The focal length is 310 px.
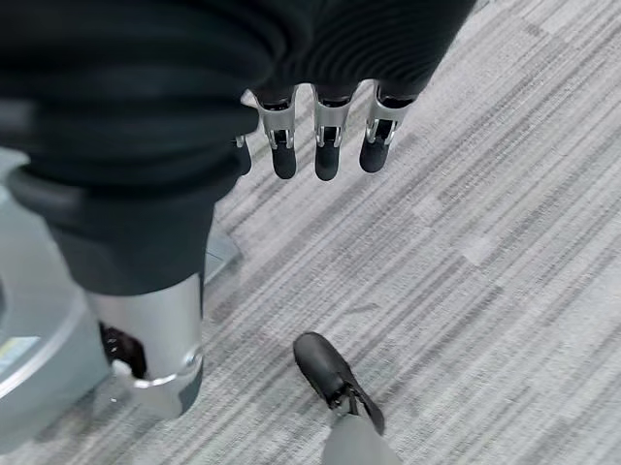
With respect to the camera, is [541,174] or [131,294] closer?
[131,294]

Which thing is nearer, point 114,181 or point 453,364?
point 114,181

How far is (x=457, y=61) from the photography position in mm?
610

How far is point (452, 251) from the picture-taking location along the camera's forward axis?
0.522 m

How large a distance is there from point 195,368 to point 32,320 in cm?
30.7

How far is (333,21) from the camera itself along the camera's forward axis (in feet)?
0.190

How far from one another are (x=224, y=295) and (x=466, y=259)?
0.426 m

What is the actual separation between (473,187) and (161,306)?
0.591 m

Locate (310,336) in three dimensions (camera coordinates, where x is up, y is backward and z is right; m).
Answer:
(-0.153, -0.513, 0.026)

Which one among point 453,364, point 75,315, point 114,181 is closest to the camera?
point 114,181

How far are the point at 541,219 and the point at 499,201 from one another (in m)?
0.072

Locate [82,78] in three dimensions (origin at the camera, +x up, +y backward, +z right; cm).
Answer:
(2.3, -4.2, -2.9)

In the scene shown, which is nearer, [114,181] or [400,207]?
[114,181]

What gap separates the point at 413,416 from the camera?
0.482m

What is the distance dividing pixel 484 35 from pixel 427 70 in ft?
2.425

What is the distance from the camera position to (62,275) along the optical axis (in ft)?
0.939

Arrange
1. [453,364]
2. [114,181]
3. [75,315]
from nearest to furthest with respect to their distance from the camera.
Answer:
[114,181], [75,315], [453,364]

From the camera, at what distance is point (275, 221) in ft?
1.921

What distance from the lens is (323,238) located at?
0.561m

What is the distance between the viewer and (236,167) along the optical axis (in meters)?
0.064

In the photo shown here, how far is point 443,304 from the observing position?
1.666 ft

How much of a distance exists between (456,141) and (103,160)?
0.636m

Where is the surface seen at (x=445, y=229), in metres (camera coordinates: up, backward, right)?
(0.029, -0.531, 0.260)
